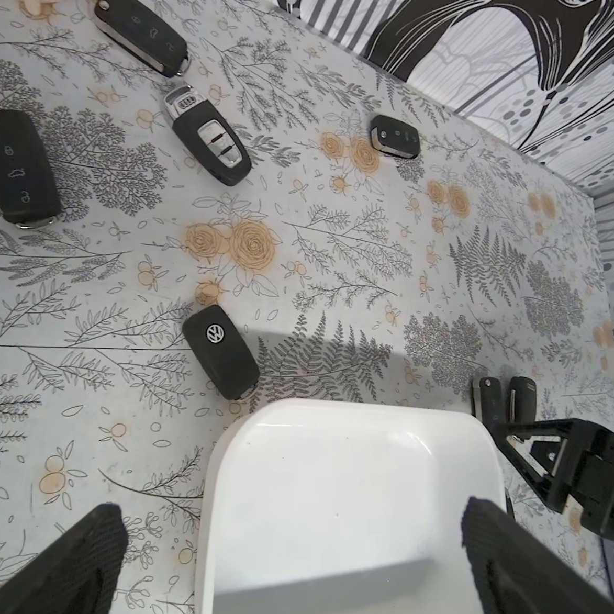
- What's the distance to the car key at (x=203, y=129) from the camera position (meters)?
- Around 0.278 meters.
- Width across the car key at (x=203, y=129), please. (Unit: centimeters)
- That'd be about 3.9 centimeters.
